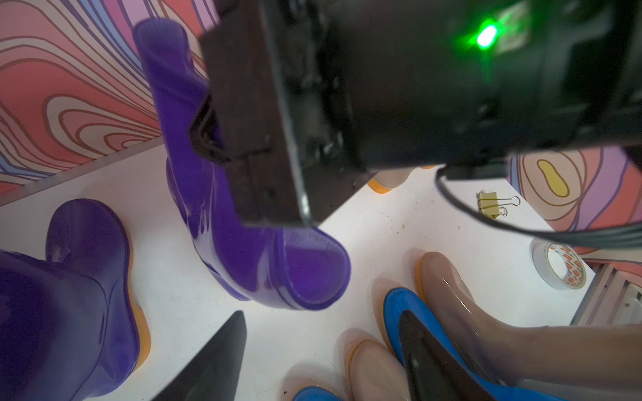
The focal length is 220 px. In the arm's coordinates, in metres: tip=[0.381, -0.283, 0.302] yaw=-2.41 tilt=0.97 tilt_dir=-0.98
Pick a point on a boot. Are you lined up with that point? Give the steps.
Boot: at (74, 335)
Going straight down, the gripper lands at: (285, 324)
Gap right in the image: about -0.192 m
Gap up in the image: about -0.008 m
Image right, in the arm's axes = (cos(yaw), sin(yaw)) = (cos(-2.41), sin(-2.41)) = (-0.744, -0.668)
Image up, in the arm's axes = (-sin(yaw), cos(yaw)) = (0.668, -0.744)
Move = gap right * image right + gap up * image up = -0.192 * (-0.744, -0.668) + (-0.008) * (0.668, -0.744) = (0.138, 0.134) m
Goal = tip + move = (0.381, -0.283) + (0.138, 0.134) = (0.519, -0.149) m
Distance to move = sqrt(0.138^2 + 0.134^2) = 0.192 m
Lined up (within 0.02 m)? 0.192 >= 0.02, so no
